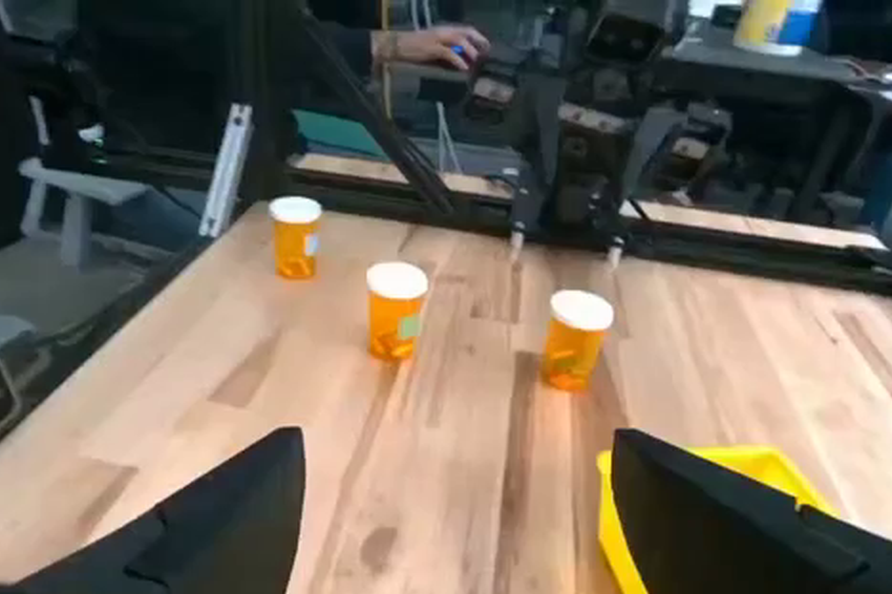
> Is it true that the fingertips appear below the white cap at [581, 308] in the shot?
yes
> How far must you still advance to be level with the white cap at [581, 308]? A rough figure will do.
344 millimetres
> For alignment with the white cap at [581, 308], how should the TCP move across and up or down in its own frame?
right: 117 millimetres, then down: 79 millimetres
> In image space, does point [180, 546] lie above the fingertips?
no
